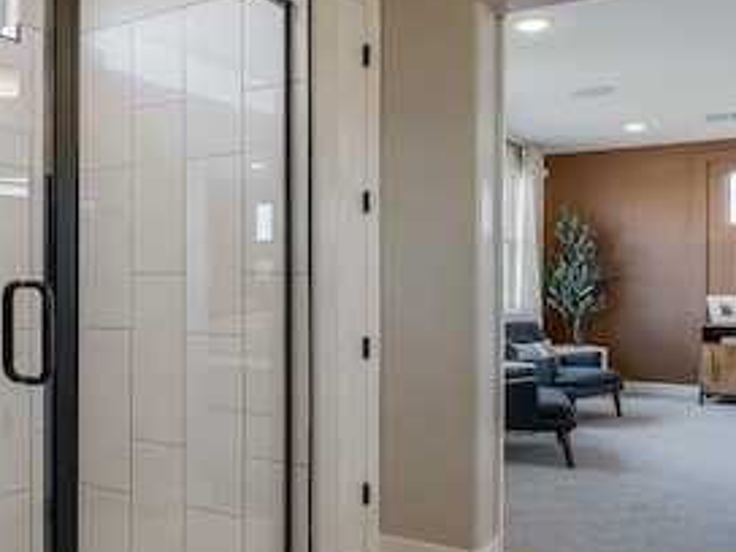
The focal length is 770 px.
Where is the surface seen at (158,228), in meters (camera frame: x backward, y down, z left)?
(-2.43, -0.15, 0.67)

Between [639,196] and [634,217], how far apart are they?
0.74 ft

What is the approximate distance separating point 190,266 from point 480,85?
1.42 meters

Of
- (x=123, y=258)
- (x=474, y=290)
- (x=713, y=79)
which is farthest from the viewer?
(x=713, y=79)

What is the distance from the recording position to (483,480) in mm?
3123

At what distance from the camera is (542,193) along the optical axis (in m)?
8.67

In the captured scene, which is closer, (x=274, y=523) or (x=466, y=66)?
(x=274, y=523)

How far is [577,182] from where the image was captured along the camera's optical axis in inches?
339

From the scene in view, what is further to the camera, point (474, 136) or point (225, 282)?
point (474, 136)

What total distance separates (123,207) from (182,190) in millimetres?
200

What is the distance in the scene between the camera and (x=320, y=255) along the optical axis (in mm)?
2382

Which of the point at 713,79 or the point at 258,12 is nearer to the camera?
the point at 258,12

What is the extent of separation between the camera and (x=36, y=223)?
1.89 m

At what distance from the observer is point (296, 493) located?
2.35 meters

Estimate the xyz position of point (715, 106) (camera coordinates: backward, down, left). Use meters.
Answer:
(-6.50, -1.35, -2.77)

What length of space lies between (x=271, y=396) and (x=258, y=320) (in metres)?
0.24

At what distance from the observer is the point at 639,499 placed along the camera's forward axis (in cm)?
422

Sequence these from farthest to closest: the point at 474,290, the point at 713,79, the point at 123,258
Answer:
the point at 713,79 → the point at 474,290 → the point at 123,258

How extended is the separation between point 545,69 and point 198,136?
3.52 meters

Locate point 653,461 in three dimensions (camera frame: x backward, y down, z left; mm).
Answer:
(-5133, 1214, -1841)

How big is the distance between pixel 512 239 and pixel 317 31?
5.86 meters

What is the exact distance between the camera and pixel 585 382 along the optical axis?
623cm

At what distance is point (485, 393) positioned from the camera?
316 centimetres
